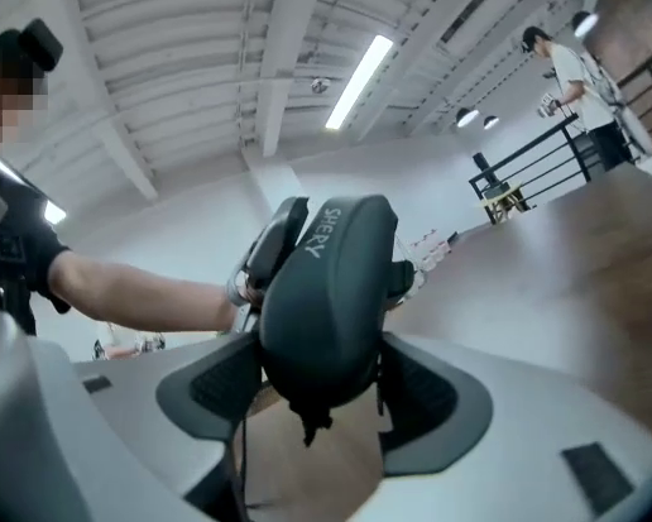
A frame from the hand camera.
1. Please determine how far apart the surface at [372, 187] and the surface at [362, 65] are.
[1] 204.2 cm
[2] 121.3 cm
[1]
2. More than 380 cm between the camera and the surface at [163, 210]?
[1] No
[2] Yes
[1]
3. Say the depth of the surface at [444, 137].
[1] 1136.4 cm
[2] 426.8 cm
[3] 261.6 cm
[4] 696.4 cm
[2]
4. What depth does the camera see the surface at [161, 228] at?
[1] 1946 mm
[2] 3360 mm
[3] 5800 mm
[1]
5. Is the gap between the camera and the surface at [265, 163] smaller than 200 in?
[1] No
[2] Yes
[2]
